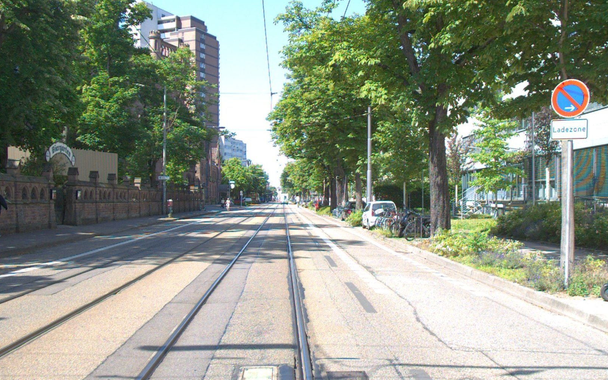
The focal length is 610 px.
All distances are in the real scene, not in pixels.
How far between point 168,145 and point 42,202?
109 ft

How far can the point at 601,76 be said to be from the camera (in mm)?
12054

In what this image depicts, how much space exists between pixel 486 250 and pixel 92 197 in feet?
87.3

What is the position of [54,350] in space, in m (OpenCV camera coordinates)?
(-2.53, 1.55, 6.15)

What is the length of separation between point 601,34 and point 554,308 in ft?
16.6

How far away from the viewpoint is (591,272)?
10.4 meters

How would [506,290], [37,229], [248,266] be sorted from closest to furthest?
[506,290], [248,266], [37,229]

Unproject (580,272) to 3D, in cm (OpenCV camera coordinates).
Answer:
(481, 136, 1064)

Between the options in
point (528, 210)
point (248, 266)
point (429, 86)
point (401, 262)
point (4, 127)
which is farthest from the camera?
point (4, 127)

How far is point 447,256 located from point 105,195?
1056 inches

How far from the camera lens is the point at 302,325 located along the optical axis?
7.62 metres

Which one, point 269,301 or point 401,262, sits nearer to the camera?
point 269,301

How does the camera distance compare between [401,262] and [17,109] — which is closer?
[401,262]

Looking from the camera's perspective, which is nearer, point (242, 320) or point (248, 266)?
point (242, 320)

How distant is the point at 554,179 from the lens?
35420 mm

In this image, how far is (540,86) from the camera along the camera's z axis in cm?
1245

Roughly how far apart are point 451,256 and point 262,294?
25.1 ft

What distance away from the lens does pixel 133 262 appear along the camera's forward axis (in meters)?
15.1

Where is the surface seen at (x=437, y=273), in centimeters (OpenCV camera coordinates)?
(293, 175, 1339)

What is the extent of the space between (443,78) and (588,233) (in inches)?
250

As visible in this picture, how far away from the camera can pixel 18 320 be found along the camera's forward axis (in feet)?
25.8

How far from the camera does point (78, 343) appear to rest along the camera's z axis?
6.53 m

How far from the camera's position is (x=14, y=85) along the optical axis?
86.2 feet
